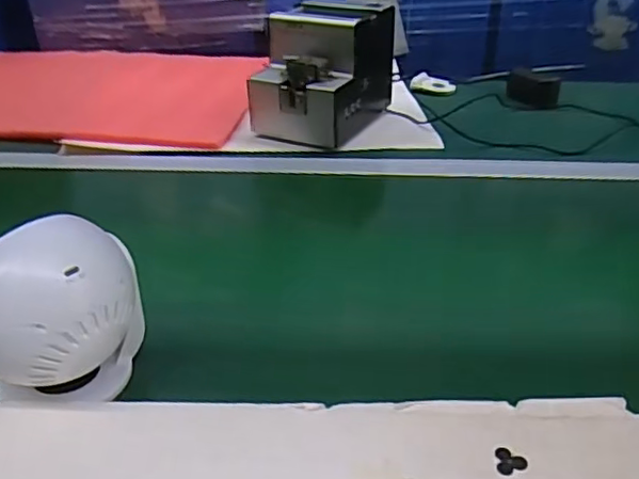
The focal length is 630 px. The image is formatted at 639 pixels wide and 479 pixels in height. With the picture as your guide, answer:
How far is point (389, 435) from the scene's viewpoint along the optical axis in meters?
0.392

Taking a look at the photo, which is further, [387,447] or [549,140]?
[549,140]

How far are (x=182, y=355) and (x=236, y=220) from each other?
278 millimetres

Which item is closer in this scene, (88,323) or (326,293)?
(88,323)

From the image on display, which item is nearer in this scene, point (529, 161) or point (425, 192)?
point (529, 161)

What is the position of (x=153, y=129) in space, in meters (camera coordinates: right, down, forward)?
(-0.224, -0.148, 0.856)

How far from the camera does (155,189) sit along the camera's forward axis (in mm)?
1210

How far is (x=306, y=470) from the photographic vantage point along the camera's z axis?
36.7 cm

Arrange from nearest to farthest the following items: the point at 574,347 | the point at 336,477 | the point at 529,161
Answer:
1. the point at 336,477
2. the point at 529,161
3. the point at 574,347

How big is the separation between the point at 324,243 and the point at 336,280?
7.5 centimetres

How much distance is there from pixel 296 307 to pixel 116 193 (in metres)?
0.404

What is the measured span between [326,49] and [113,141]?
0.305 meters

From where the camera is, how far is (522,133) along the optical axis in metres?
0.863

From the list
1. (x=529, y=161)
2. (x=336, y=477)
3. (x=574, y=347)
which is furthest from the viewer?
(x=574, y=347)

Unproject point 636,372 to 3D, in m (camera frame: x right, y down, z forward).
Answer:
(0.526, 0.221, 1.048)

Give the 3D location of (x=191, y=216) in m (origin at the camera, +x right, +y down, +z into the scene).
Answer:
(-0.247, -0.045, 1.229)

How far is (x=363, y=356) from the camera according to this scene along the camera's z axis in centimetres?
123.4

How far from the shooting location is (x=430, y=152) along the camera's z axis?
0.809 meters

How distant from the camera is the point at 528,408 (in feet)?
1.337

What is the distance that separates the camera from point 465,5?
43.58 inches

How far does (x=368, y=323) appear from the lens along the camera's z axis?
1245mm

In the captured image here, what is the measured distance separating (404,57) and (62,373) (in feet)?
2.991

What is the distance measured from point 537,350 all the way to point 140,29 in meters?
0.919
